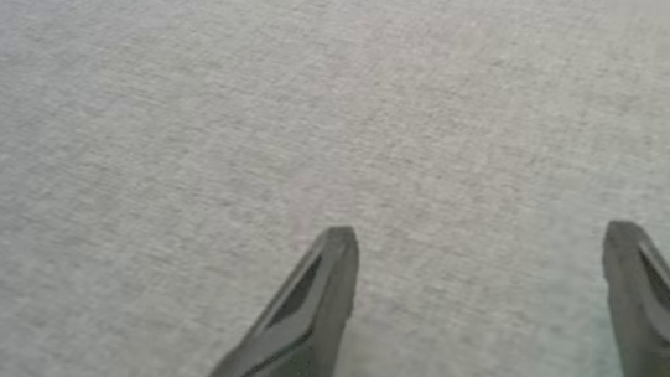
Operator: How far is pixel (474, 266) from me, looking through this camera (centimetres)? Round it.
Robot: roughly 11 cm
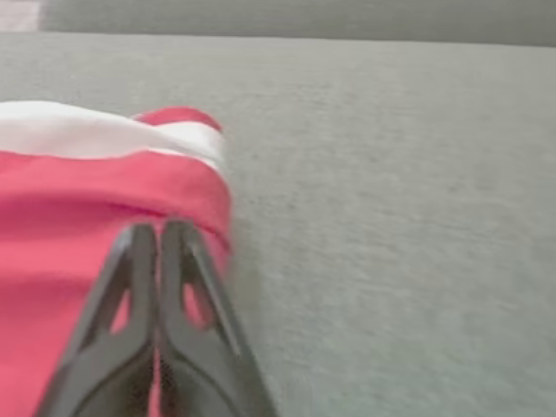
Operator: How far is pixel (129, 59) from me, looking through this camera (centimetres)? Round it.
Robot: roughly 35 cm
